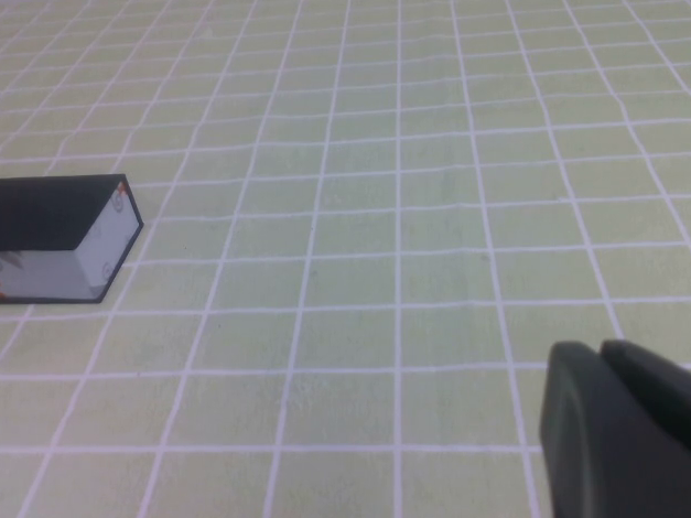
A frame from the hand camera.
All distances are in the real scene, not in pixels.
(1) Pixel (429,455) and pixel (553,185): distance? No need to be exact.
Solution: 0.19 metres
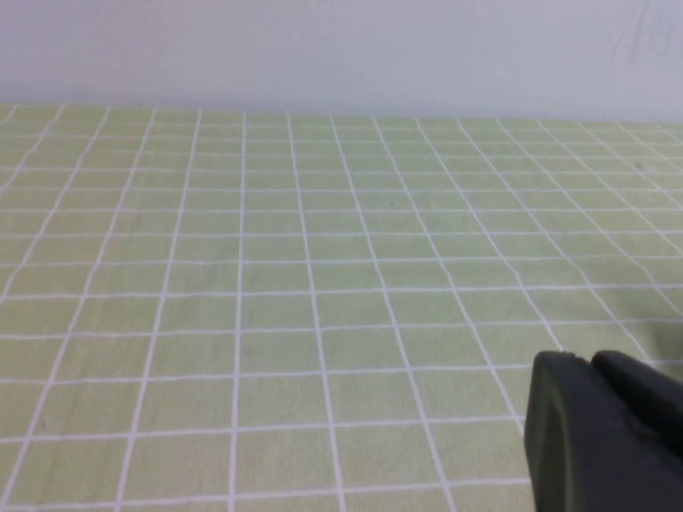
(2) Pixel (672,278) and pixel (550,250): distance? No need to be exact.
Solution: 0.09 metres
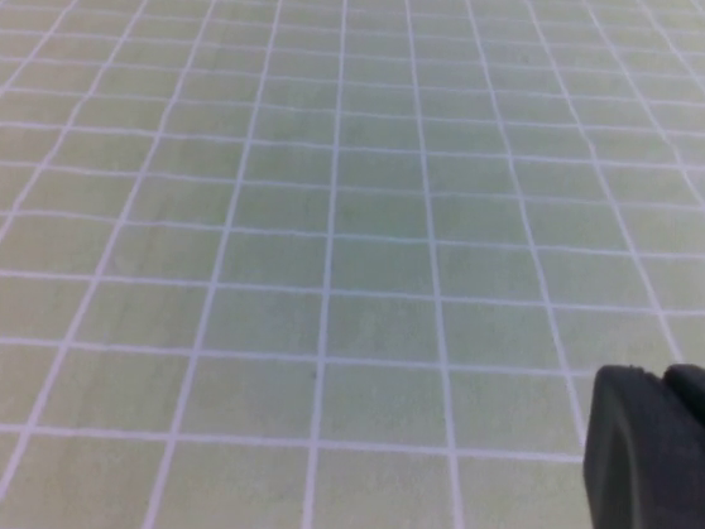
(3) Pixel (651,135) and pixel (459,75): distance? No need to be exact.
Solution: 0.12 metres
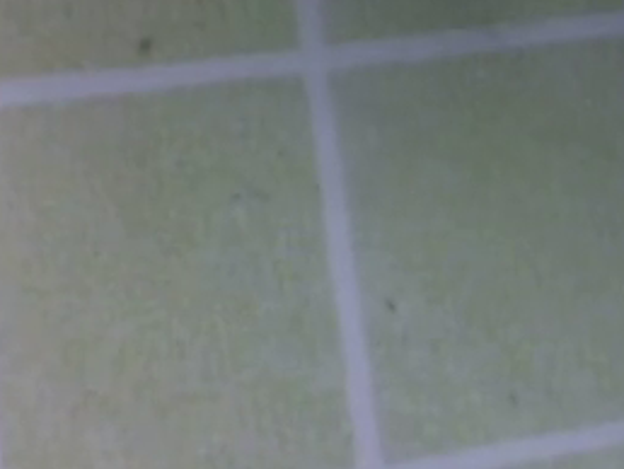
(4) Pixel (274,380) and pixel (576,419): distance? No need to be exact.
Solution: 0.04 metres
